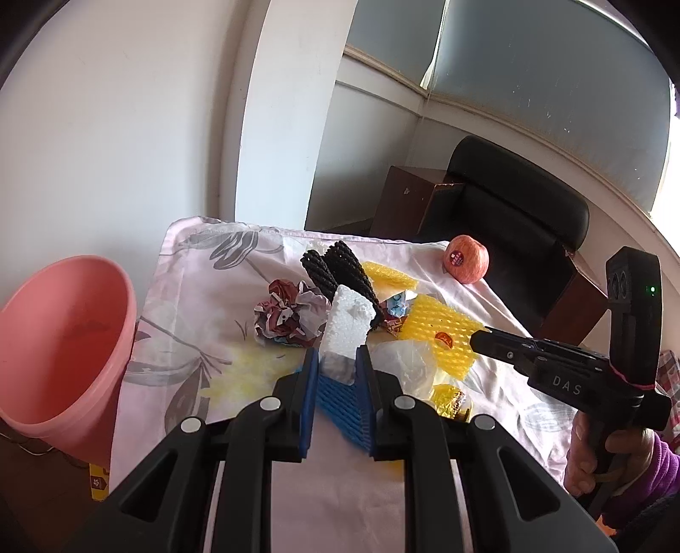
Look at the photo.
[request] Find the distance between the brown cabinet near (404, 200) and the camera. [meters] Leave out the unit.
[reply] 0.850
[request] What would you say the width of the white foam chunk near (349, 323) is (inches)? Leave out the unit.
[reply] 0.9
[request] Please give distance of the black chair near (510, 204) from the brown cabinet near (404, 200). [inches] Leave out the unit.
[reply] 24.0
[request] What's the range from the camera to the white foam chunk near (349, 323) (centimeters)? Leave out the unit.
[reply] 15.7
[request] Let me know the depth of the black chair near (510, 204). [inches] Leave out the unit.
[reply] 39.2
